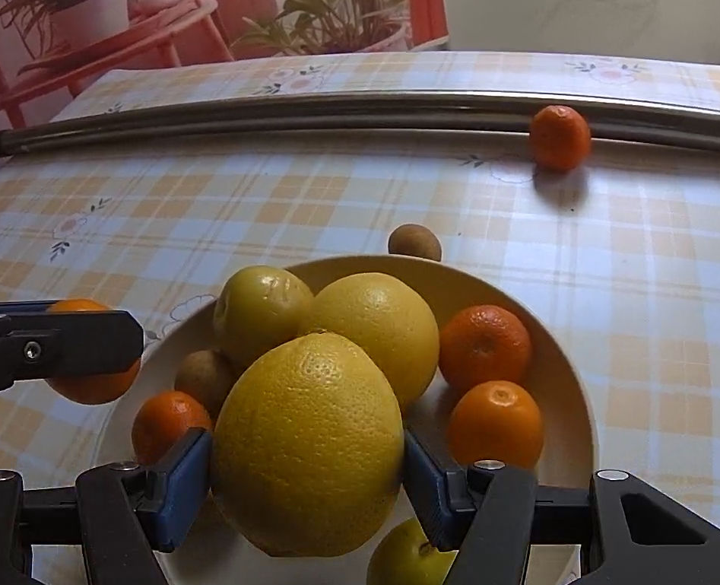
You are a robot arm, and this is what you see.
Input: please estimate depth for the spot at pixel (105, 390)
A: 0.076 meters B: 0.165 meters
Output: B
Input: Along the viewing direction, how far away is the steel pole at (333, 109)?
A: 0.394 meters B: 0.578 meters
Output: A
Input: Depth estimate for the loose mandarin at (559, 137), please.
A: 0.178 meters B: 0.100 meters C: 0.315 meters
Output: C
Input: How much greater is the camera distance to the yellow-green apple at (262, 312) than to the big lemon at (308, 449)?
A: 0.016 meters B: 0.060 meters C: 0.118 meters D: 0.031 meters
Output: C
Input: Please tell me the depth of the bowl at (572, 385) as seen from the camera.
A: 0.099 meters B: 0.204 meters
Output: B
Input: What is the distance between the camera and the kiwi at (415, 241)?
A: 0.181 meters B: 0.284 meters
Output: B
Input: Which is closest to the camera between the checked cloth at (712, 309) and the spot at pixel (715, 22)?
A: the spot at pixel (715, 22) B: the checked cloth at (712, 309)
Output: B
